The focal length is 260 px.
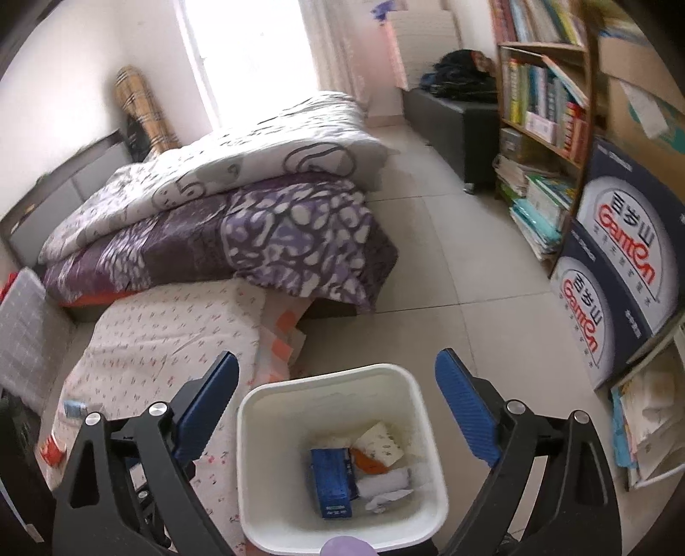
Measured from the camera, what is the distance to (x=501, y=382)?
0.477 m

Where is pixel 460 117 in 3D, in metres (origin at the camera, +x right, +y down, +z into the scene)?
(0.460, -0.617, 0.761)

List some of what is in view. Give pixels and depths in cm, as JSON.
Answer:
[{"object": "bin", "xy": [325, 378], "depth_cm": 30.9}, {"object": "orange peel", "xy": [370, 461], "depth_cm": 40.0}]

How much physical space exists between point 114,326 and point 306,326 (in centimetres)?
51.5

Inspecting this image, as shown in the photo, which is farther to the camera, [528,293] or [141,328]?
[528,293]

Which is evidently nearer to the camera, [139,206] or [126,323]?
[126,323]

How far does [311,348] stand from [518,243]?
761 millimetres

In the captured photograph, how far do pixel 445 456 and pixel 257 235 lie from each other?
561 millimetres

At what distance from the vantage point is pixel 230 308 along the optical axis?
42.8 cm

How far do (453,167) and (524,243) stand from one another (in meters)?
0.530

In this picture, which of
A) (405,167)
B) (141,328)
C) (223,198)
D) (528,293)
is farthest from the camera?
(405,167)

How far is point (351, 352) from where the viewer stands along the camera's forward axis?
24.52 inches

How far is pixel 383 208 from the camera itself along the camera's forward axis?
103.8 cm

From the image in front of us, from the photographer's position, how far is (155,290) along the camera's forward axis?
520 mm

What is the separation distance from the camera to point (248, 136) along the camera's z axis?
37.33 inches

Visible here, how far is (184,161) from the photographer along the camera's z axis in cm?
102.4

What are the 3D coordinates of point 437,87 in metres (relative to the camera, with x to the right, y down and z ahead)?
(0.456, -0.896, 0.891)

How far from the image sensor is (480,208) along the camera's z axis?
923mm
